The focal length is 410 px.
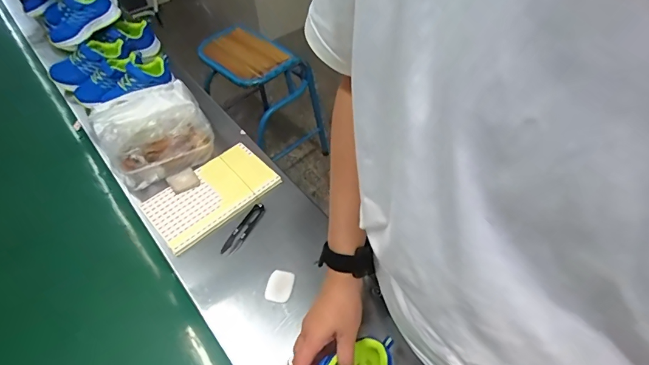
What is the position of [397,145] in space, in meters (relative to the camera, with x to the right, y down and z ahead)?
(0.048, -0.025, 0.269)

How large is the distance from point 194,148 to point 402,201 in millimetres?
519

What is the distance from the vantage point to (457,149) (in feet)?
0.739

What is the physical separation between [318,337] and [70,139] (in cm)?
148.8

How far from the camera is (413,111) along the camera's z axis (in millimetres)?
241

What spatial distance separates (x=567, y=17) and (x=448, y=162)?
9.3cm

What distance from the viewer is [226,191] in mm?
695

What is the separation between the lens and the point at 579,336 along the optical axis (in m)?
0.247

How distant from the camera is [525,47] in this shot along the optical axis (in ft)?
0.580

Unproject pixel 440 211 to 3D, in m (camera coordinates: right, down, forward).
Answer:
(0.073, 0.018, 0.257)

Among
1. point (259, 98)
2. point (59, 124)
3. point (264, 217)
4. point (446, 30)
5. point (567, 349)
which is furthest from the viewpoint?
point (259, 98)

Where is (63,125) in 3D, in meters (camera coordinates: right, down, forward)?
(-0.946, -0.206, 1.476)

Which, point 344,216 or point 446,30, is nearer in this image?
point 446,30

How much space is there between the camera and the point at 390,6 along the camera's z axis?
0.227 metres

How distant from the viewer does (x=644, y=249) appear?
0.174 m

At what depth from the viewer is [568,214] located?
19.5cm

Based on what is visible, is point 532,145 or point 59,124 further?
point 59,124

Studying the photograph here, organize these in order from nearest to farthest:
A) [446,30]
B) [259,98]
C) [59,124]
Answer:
1. [446,30]
2. [59,124]
3. [259,98]

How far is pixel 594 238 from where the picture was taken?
19.2cm

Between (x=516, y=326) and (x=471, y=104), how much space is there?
0.510ft

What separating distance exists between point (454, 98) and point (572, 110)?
0.190ft

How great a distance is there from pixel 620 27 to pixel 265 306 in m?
0.528

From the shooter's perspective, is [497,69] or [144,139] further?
[144,139]
